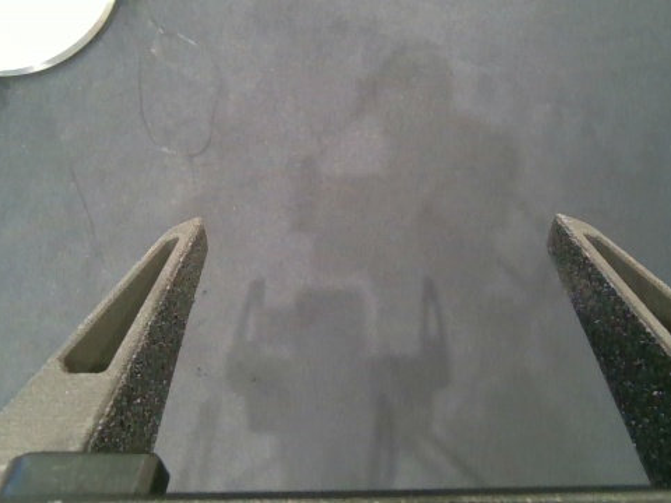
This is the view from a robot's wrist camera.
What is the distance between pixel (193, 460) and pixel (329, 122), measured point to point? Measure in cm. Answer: Approximately 21.5 centimeters.
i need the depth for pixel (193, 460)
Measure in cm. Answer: Approximately 26.1 centimeters.
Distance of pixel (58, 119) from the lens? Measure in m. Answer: Approximately 0.273 meters.
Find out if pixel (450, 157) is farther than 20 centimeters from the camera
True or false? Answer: True.
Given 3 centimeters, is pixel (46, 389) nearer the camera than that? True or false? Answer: False.
